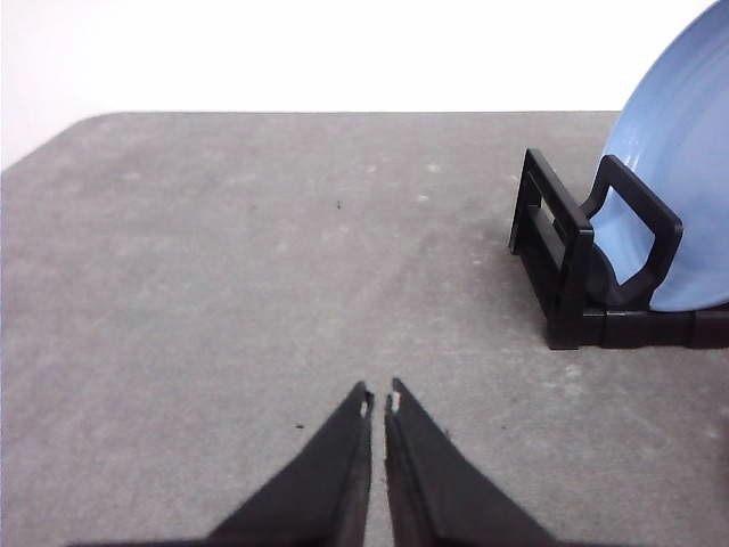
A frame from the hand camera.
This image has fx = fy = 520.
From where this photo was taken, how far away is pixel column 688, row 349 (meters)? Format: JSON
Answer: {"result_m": 0.305}
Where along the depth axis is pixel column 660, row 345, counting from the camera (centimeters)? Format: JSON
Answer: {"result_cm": 30.7}
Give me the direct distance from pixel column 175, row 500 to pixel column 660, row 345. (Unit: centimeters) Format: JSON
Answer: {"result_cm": 27.2}
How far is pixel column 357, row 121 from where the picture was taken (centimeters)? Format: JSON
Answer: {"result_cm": 66.8}
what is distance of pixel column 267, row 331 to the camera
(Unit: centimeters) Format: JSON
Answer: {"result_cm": 31.8}
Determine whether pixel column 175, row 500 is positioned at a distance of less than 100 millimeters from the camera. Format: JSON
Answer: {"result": false}
